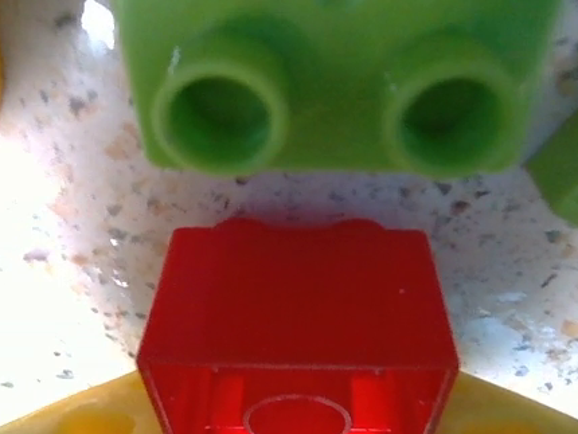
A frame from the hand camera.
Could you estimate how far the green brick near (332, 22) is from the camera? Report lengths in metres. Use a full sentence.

In this image, the depth of the green brick near (332, 22) is roughly 0.036 m.

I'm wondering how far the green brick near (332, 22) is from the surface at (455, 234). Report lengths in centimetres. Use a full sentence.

The segment joining the surface at (455, 234) and the green brick near (332, 22) has a length of 4.6 cm.

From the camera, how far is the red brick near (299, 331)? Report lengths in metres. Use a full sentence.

From the viewpoint of this photo, the red brick near (299, 331) is 0.055 m away.

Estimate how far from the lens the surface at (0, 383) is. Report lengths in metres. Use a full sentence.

From the viewpoint of this photo, the surface at (0, 383) is 0.100 m away.

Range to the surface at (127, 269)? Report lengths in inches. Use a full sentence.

Along the camera's viewing axis, the surface at (127, 269) is 3.1 in out.

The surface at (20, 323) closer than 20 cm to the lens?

yes

